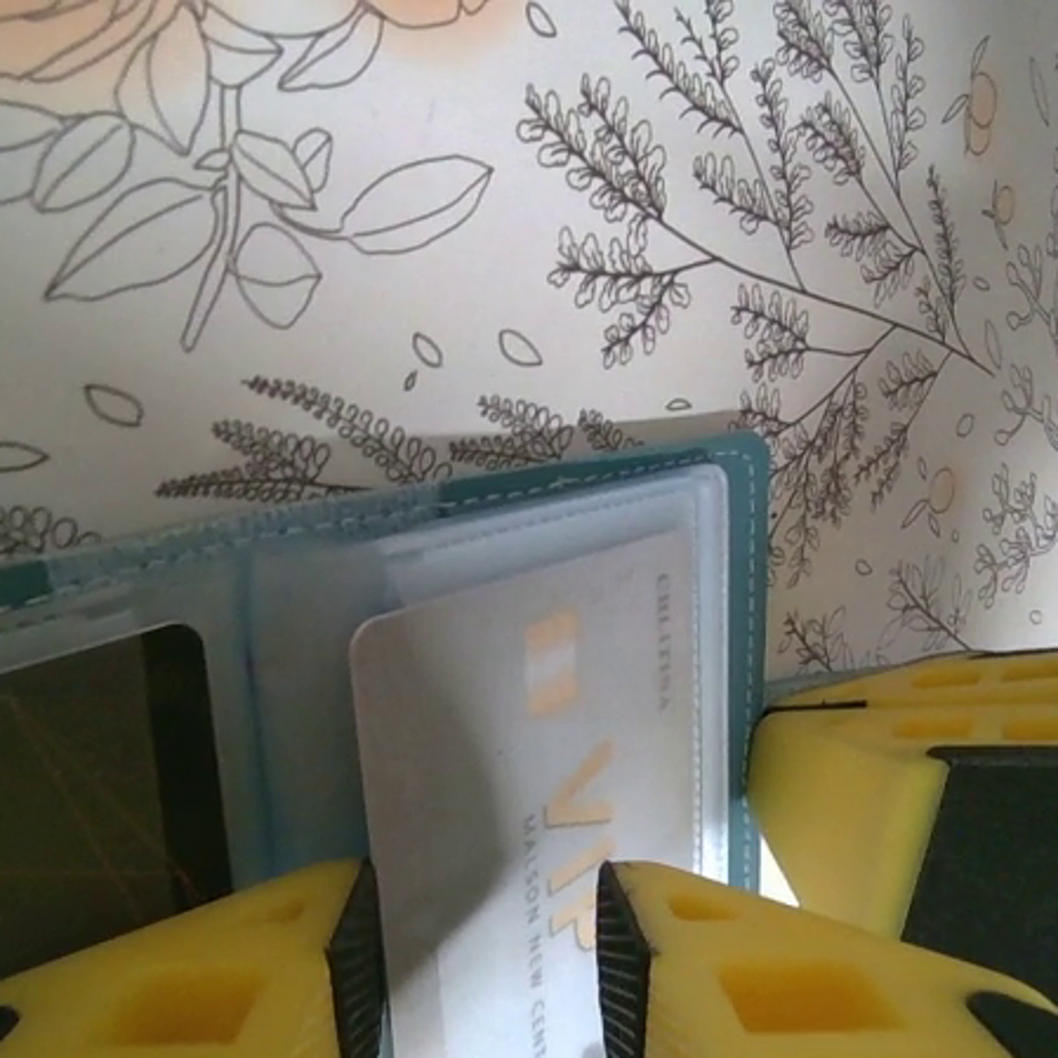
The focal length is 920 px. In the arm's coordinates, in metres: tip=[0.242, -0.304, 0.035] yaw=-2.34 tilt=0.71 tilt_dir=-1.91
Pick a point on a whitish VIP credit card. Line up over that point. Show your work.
Whitish VIP credit card: at (526, 729)
Going straight down, the gripper lands at: (468, 887)
Offset right in the image ~ 0.009 m
Offset up in the image ~ 0.015 m
Image right, in the arm's axes = (cos(yaw), sin(yaw)) = (cos(-2.34), sin(-2.34)) = (-0.696, -0.718)
Image up, in the arm's axes = (-sin(yaw), cos(yaw)) = (0.718, -0.696)
Move = offset right * image right + offset up * image up = 0.009 * (-0.696, -0.718) + 0.015 * (0.718, -0.696) = (0.005, -0.017) m
Target = tip + move = (0.242, -0.304) + (0.005, -0.017) = (0.247, -0.321) m
Length of the move = sqrt(0.005**2 + (-0.017)**2) = 0.018 m
Lined up before moving (within 0.02 m)? 0.018 < 0.02, so yes
